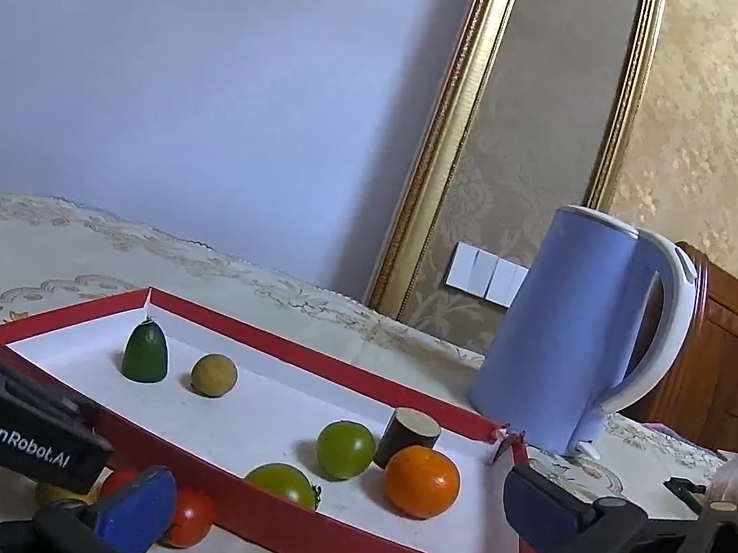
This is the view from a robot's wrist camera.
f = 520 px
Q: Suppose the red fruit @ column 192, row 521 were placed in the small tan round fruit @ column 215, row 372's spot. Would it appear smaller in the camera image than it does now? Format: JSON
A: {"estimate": "yes"}
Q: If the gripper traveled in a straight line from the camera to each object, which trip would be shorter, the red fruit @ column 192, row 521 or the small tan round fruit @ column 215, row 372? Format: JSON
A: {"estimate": "the red fruit"}
